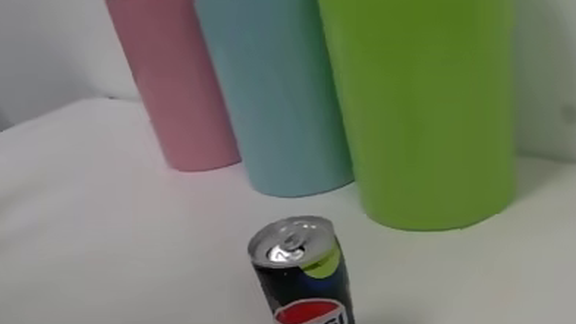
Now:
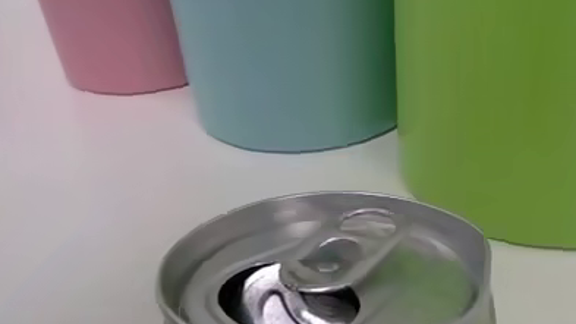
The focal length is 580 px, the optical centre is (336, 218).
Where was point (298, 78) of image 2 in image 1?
[301, 156]
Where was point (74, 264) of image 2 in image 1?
[192, 259]
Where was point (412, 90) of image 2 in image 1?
[354, 159]
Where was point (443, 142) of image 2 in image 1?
[370, 184]
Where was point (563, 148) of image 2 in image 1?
[419, 182]
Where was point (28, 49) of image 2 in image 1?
[136, 144]
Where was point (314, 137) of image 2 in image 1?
[313, 186]
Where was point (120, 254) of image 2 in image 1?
[215, 253]
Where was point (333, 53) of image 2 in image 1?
[318, 141]
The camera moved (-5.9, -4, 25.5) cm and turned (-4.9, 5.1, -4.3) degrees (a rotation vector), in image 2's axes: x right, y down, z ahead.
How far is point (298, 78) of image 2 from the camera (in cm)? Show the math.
Same point in image 1: (301, 156)
Lens distortion: small
With the camera's turn undone = (301, 156) rotated by (4.9, -5.1, 4.3) degrees = (255, 100)
Shift in x = 255 - 298 = -43 px
Pixels from centre = 255 - 336 = -81 px
Depth = (focal length × move right - pixels from centre × move ahead) / shift = (580 × (-5.9) - (-81) × 25.5) / (-43) = (-3422 - (-2065.5)) / (-43) = -1356.5 / (-43) = 31.5 cm
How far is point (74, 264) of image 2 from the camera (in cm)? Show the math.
Same point in image 1: (192, 259)
Lens distortion: small
With the camera's turn undone = (192, 259) rotated by (4.9, -5.1, 4.3) degrees = (135, 197)
Shift in y = 197 - 264 = -67 px
Pixels from centre = 197 - 218 = -21 px
Depth = (focal length × move down - pixels from centre × move ahead) / shift = (580 × (-4) - (-21) × 25.5) / (-67) = (-2320 - (-535.5)) / (-67) = -1784.5 / (-67) = 26.6 cm
